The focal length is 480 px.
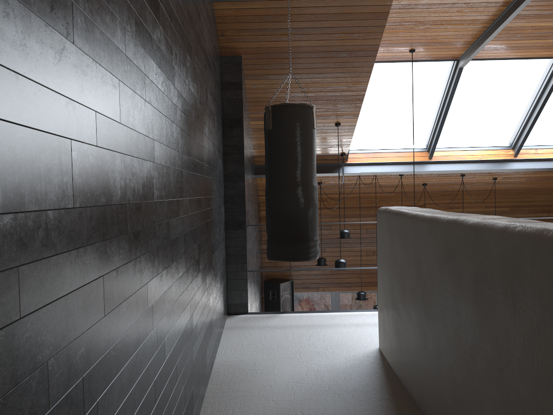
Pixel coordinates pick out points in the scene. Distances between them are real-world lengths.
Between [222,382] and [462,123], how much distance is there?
5554mm

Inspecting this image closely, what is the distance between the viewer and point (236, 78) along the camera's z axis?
4848 mm

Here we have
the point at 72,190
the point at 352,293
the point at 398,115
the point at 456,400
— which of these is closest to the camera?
the point at 72,190

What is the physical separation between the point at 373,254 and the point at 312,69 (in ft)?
17.5

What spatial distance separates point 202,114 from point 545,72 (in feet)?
17.5

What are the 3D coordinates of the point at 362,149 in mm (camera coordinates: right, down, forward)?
(1324, -874, 7406)

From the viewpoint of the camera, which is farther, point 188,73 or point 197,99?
point 197,99

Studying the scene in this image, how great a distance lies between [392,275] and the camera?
3239mm

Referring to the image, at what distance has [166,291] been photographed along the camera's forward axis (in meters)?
1.87

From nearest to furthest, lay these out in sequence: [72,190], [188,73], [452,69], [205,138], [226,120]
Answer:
[72,190] → [188,73] → [205,138] → [226,120] → [452,69]

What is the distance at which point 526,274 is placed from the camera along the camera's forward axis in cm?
148

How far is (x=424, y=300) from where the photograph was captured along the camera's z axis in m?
2.54

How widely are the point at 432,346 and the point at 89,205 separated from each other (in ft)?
6.42

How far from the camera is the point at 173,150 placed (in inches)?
82.2

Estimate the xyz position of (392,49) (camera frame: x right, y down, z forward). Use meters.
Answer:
(1.40, -1.88, 5.74)

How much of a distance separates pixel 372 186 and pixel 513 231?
6.76 metres

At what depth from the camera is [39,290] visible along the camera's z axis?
82 cm

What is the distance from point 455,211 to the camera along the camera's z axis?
30.7 ft

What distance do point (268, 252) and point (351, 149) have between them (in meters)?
3.91

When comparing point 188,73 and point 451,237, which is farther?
point 188,73

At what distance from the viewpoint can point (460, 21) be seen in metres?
5.08

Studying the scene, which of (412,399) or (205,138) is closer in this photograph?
(412,399)

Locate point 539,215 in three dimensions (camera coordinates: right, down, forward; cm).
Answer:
(521, 17, 947)
